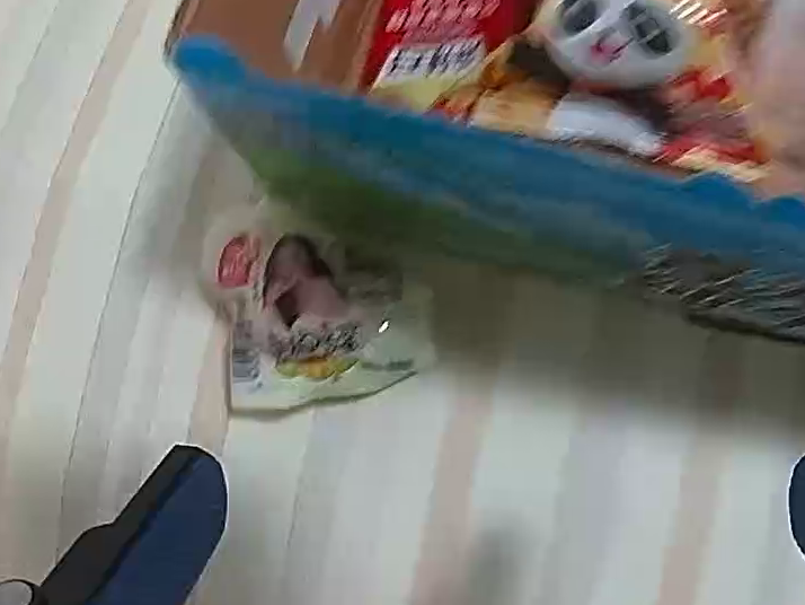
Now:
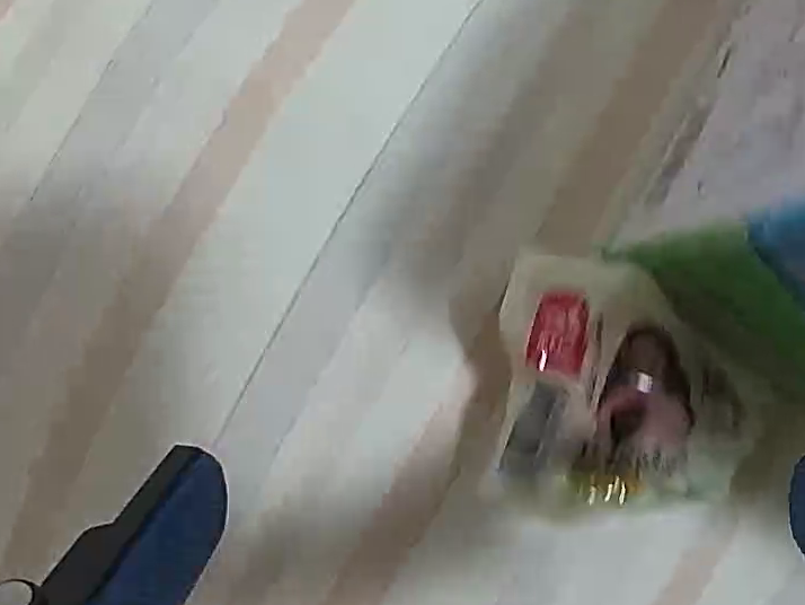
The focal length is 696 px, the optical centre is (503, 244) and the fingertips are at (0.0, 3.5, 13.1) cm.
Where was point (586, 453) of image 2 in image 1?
[279, 345]
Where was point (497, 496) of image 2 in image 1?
[235, 399]
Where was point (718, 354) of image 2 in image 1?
[371, 243]
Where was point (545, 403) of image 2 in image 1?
[243, 317]
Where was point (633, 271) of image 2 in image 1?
[269, 198]
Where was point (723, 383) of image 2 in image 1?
[380, 262]
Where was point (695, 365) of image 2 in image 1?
[336, 253]
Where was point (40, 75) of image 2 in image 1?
out of view
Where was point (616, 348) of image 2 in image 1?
[268, 257]
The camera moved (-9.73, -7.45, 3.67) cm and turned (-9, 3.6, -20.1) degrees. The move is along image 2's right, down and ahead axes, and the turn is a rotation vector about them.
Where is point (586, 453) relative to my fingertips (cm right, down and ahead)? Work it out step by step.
In image 1: (279, 345)
Lens distortion: small
With the camera's turn undone = (279, 345) rotated by (9, -3.6, 20.1) degrees = (228, 146)
Shift in x = 228 - 586 = -358 px
Pixels from centre = 228 - 503 = -275 px
Depth = (focal length * move right - pixels from centre * move ahead) / shift = (696 * (-9.73) - (-275) * 3.67) / (-358) = (-6772.08 - (-1009.25)) / (-358) = -5762.83 / (-358) = 16.1 cm
Right of the camera ~ 2.0 cm
Down from the camera ~ 5.0 cm
From the fingertips = (right, down, depth) - fingertips = (2.0, 5.0, 16.1) - (0.0, 3.5, 13.1) = (2.0, 1.5, 3.0) cm
Would the fingertips close on that exact spot? no
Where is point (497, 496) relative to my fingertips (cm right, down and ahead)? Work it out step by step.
In image 1: (235, 399)
Lens distortion: too large to triangulate
Estimated depth ~ 15.9 cm
Right of the camera ~ -0.1 cm
Down from the camera ~ 6.0 cm
From the fingertips = (right, down, depth) - fingertips = (-0.1, 6.0, 15.9) - (0.0, 3.5, 13.1) = (-0.1, 2.5, 2.8) cm
Would the fingertips close on that exact spot? no
